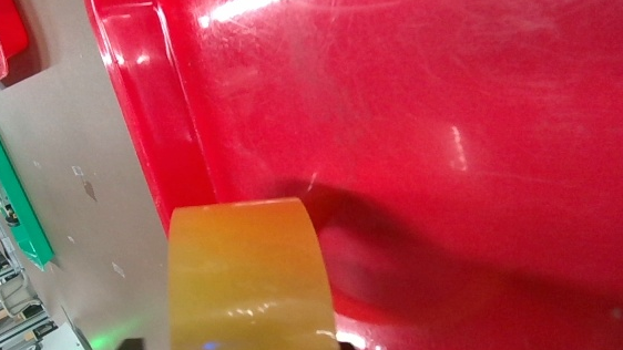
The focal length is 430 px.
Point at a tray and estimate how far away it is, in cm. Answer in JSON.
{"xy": [469, 103], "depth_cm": 12.3}
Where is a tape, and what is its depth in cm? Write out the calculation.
Pixel: (247, 322)
Opposite edges: (171, 344), (335, 330)
Apparent size = sqrt((335 - 171)**2 + (344 - 330)**2) = 165 px
Physical size ~ 4.7 cm
Depth = focal length * physical size / apparent size = 430 * 4.7 / 165 = 12.2 cm
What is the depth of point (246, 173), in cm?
22.5
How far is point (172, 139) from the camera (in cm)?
24.2
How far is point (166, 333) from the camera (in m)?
0.482
